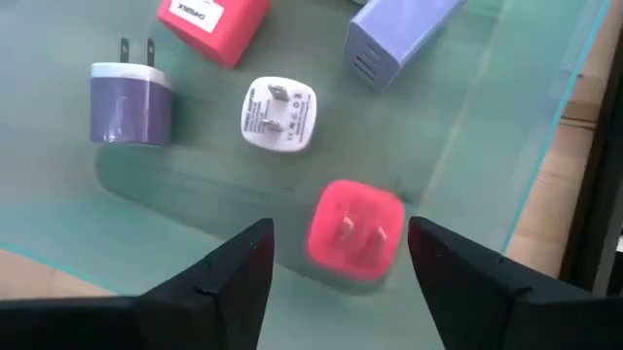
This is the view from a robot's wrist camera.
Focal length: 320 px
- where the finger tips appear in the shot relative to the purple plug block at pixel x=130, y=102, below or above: below
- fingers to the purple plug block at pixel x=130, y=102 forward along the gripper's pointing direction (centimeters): 4.1
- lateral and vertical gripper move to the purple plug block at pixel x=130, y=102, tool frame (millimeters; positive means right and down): -90, -38
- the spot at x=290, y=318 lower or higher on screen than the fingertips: lower
